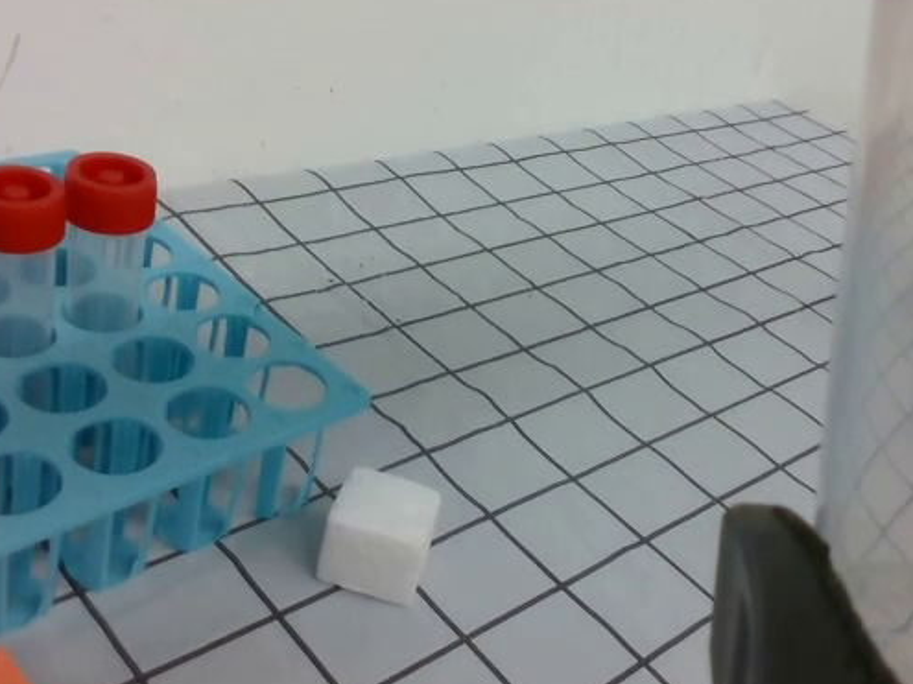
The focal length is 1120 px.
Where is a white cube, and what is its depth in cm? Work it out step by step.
Position in the image: (380, 520)
Edges: (361, 593), (395, 476)
Span in the image = √((395 - 361)² + (593 - 476)²) = 122 px
Physical span ≈ 4.2 cm
Depth = focal length × physical span / span in the image = 1120 × 4.2 / 122 = 38.6 cm
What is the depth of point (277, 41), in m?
0.63
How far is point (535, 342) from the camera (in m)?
0.58
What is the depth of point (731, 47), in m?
0.97
